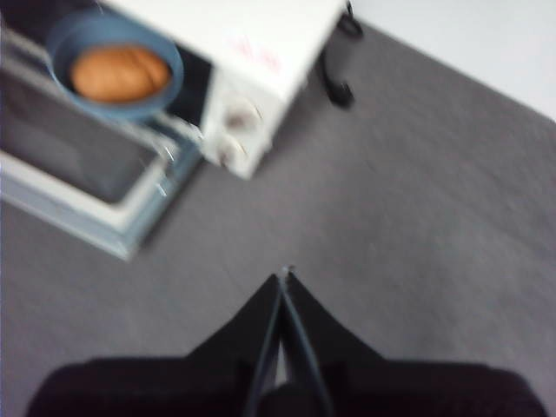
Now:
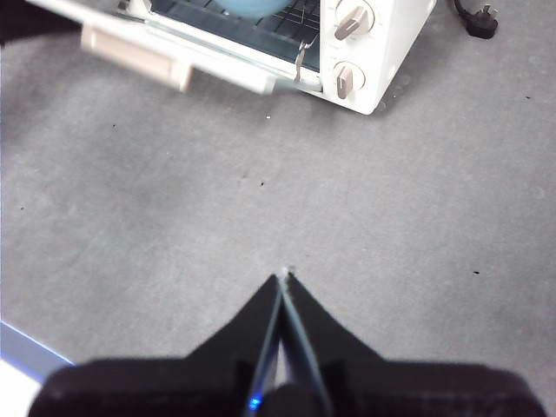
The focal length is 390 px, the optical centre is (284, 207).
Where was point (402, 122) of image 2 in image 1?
[272, 182]
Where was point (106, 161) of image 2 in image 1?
out of view
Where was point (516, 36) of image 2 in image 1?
[365, 109]
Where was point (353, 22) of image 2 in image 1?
[239, 119]
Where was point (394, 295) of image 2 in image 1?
hidden
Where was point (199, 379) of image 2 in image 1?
on the gripper
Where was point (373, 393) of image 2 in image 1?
on the gripper
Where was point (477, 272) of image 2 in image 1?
hidden
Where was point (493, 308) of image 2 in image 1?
hidden
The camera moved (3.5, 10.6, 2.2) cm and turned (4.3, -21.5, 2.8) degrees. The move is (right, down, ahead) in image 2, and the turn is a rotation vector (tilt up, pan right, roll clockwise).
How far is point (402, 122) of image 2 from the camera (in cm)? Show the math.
In image 1: (272, 182)
Lens distortion: small
With the camera's turn undone = (272, 182) rotated by (-4.3, 21.5, -2.8) degrees = (423, 208)
Shift in y = 208 - 122 = 86 px
Pixels from centre = 208 - 207 = 1 px
Depth = (focal length × move down - pixels from centre × move ahead) / shift = (390 × 10.6 - 1 × 2.2) / 86 = (4134 - 2.2) / 86 = 4131.8 / 86 = 48.0 cm
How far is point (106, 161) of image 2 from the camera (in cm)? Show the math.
In image 1: out of view, so can't triangulate
Estimated depth ≈ 48.6 cm
